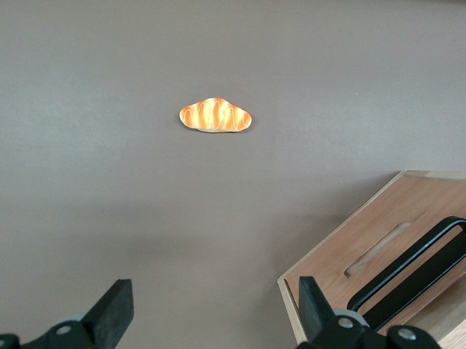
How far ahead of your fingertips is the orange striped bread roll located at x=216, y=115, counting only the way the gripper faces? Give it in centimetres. 40.1
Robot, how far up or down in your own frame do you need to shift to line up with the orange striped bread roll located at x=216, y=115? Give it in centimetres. up 10.7
